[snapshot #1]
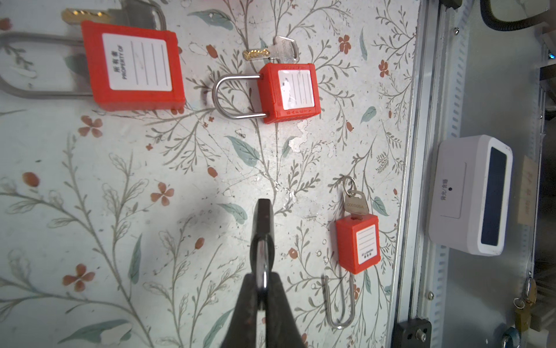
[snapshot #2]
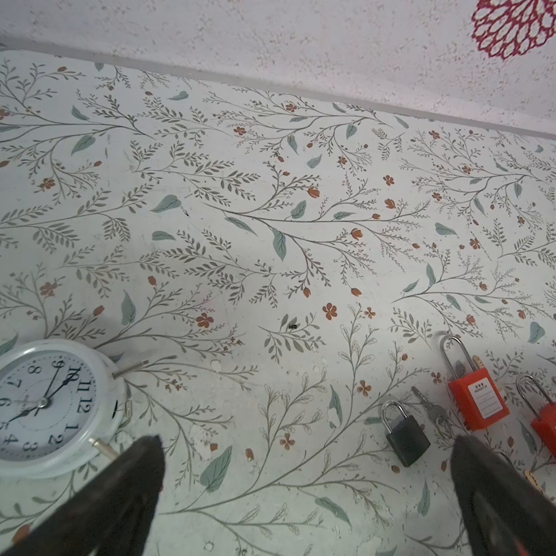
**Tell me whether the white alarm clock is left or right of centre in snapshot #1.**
right

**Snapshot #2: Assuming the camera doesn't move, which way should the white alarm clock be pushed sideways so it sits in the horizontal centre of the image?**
right

